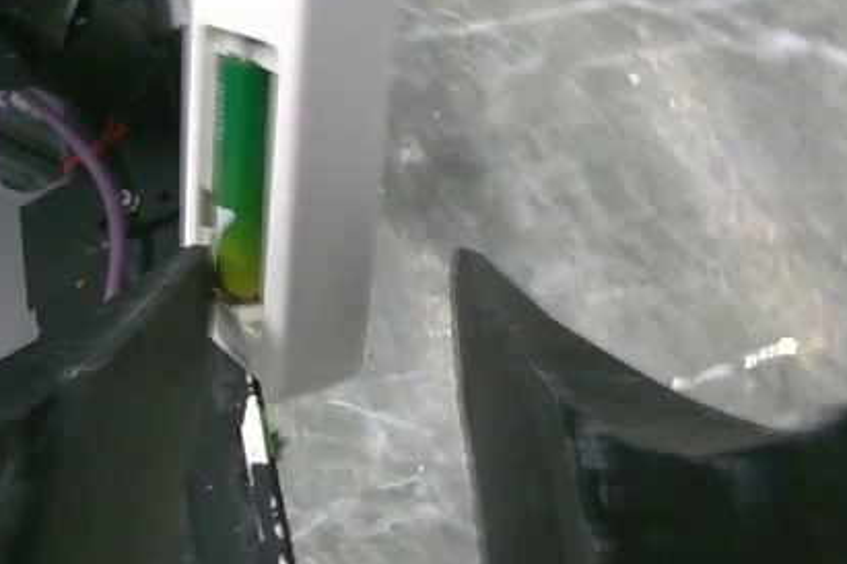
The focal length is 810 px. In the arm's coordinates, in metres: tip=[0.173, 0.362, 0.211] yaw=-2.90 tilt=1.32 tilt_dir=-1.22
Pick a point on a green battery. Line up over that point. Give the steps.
Green battery: at (242, 81)
Spot straight below the gripper: (330, 268)
Offset right in the image ≈ -0.001 m
Offset up in the image ≈ 0.024 m
Image right, in the arm's axes = (cos(yaw), sin(yaw)) = (cos(-2.90), sin(-2.90)) = (-0.971, -0.239)
Image up, in the arm's axes = (-sin(yaw), cos(yaw)) = (0.239, -0.971)
Move = offset right × image right + offset up × image up = -0.001 × (-0.971, -0.239) + 0.024 × (0.239, -0.971) = (0.007, -0.023) m
New position = tip + move = (0.173, 0.362) + (0.007, -0.023) = (0.180, 0.339) m
Distance to move = √(0.007² + (-0.023)²) = 0.024 m
Lined up before the move (within 0.02 m)? 0.024 ≥ 0.02, so no
